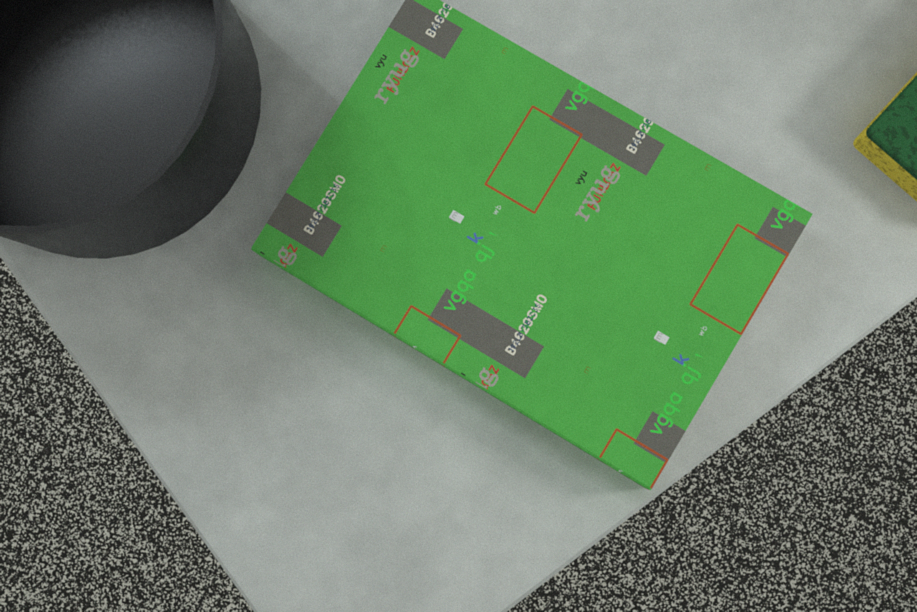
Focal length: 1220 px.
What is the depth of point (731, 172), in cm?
58.2
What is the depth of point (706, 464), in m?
1.32
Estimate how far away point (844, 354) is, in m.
1.33
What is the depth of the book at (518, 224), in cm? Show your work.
True size ≈ 22.2 cm
Edge pixels: (334, 114), (730, 352)
Size in the image = √((730 - 334)² + (352 - 114)²) = 462 px
Distance from the camera = focal length · true size / size in the image = 1220 · 22.2 / 462 = 58.6 cm
